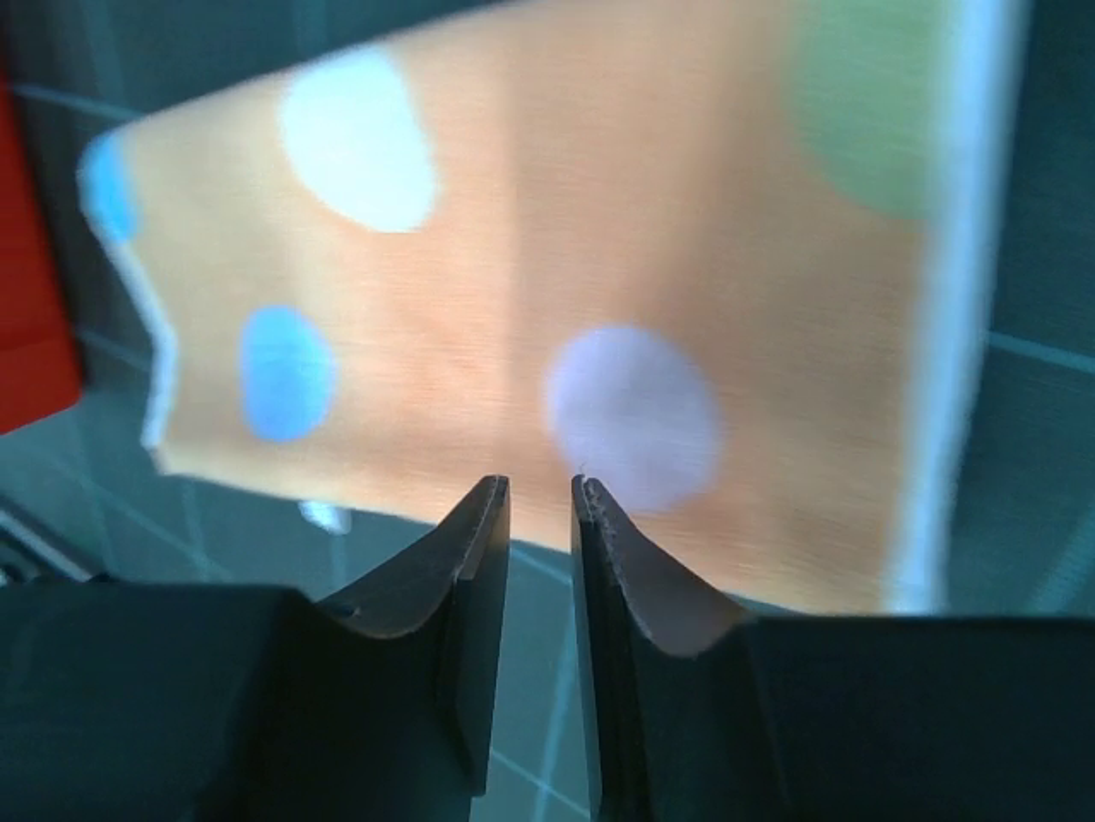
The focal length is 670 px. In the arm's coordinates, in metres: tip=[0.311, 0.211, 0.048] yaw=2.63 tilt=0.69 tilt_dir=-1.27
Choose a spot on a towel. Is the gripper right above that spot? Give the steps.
Towel: pixel (659, 249)
Spot straight below the gripper: (581, 455)
Error right in the image ≈ 0.016 m
Error up in the image ≈ 0.051 m
Image right, in the arm's axes = (cos(yaw), sin(yaw)) = (cos(2.63), sin(2.63)) = (-0.872, 0.490)
Image up, in the arm's axes = (-sin(yaw), cos(yaw)) = (-0.490, -0.872)
Move = error right * image right + error up * image up = 0.016 * (-0.872, 0.490) + 0.051 * (-0.490, -0.872) = (-0.039, -0.037) m
Target = tip + move = (0.311, 0.211) + (-0.039, -0.037) = (0.272, 0.174) m
Length of the move = sqrt((-0.039)^2 + (-0.037)^2) = 0.054 m
Lined up (within 0.02 m)? 0.054 >= 0.02, so no
